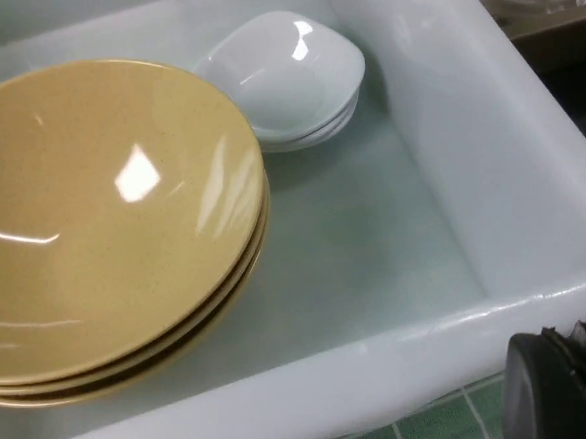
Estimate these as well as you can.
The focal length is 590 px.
1. Say the depth of pixel (167, 239). (in cm) Just the number.
39.7
2. What's the depth of pixel (401, 296) in this frame, in cm? Just the number.
40.2
3. How far do you reckon pixel (305, 4) is from pixel (239, 42), in cm? Just the number.
11.7
4. What's the distance to pixel (239, 42) from the camera position, in cm? Just the number.
49.8
5. How far does the camera sit from pixel (33, 169), in cm? Just the number.
40.4
6. Is pixel (265, 306) nearer the camera than pixel (305, 4) is?
yep
7. Looking at this photo, what's the depth of pixel (333, 82), in cm? Just the number.
47.6
8. how far is pixel (33, 169) from pixel (401, 296) in real life
(in cm) Just the number.
25.9
